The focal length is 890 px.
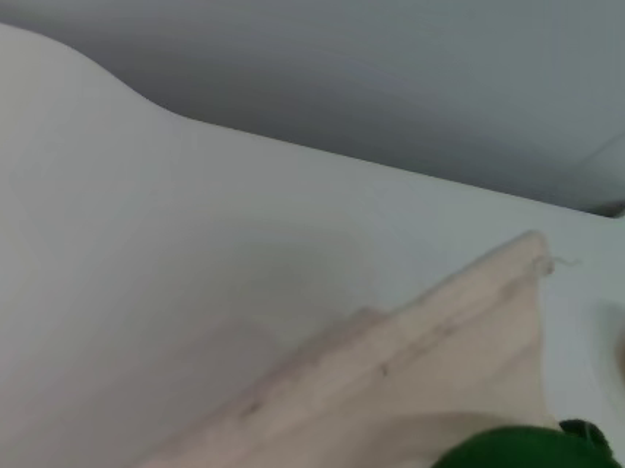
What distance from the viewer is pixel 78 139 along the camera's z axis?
0.340 metres

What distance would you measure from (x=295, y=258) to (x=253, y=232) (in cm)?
2.2

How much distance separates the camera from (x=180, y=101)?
0.421 m

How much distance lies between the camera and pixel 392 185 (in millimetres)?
444

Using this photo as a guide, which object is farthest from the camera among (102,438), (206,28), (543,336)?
(543,336)

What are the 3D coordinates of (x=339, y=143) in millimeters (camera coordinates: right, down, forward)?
(14, -48, 476)

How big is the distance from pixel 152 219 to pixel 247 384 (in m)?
0.074

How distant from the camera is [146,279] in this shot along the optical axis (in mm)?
326

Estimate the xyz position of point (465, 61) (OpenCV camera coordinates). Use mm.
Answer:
(74, -84, 445)

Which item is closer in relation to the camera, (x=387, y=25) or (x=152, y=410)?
(x=152, y=410)

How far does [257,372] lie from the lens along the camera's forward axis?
13.15 inches

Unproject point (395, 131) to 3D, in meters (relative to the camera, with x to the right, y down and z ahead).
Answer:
(0.043, -0.054, 0.479)

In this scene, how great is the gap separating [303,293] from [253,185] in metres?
0.053

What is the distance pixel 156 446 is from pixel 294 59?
0.200 meters

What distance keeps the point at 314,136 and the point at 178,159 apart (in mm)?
116

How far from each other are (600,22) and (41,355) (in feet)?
1.023

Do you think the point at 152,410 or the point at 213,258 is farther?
the point at 213,258

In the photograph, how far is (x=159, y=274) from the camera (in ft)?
1.083

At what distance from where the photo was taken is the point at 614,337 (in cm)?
49.5

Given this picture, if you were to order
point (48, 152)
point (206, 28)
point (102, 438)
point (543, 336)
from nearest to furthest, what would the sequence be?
point (102, 438) < point (48, 152) < point (206, 28) < point (543, 336)

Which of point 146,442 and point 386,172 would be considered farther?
point 386,172

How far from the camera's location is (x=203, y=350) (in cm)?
32.4

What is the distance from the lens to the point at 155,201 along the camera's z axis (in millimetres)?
348
